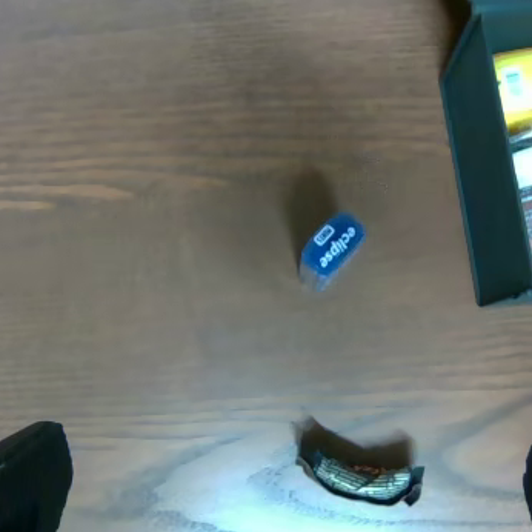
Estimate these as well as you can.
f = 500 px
(1) Which way should a virtual pan shift the view, right or left, so that the dark wrapped snack drifts toward the centre?
Solution: Right.
(2) For the longest reach from an image edge to the dark wrapped snack, should the arm enter from the left or right edge?
Solution: Left.
